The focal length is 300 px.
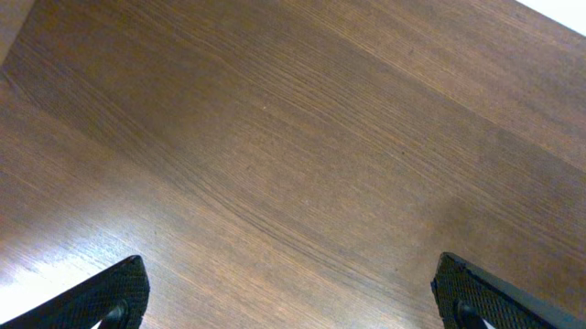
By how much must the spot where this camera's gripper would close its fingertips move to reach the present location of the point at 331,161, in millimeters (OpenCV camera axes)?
(49, -39, 289)

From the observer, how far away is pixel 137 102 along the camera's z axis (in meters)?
0.394

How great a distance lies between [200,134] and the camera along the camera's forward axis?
39.1cm

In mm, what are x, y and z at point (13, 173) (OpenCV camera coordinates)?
(-381, 11, 399)

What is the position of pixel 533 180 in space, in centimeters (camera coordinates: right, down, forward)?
(30.5, 1.9, 37.5)

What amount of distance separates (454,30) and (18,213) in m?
0.629

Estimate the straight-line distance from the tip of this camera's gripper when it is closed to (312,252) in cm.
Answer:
30.1

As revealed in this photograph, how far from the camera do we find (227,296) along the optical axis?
1.273 feet

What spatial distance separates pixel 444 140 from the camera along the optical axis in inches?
14.95

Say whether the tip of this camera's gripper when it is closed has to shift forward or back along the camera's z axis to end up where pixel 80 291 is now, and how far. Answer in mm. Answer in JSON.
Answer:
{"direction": "back", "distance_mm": 26}

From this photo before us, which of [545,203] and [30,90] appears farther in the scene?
[30,90]

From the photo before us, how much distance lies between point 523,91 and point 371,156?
8.33 inches

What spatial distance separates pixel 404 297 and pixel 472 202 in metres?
0.150

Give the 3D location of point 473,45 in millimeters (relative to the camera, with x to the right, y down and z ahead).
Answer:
(232, -155, 379)

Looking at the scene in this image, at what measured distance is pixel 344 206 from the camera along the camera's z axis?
15.08 inches

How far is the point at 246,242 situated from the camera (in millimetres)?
387

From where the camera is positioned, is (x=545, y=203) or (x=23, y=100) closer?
(x=545, y=203)

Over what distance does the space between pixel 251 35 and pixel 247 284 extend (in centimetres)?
32.8

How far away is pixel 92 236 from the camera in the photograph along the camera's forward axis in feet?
1.296

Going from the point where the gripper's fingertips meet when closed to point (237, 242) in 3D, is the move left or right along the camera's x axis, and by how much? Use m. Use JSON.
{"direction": "left", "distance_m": 0.073}

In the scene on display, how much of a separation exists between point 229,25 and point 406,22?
0.232 meters

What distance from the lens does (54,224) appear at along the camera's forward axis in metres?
0.397

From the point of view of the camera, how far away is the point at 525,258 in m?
0.374

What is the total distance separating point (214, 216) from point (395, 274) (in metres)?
0.245
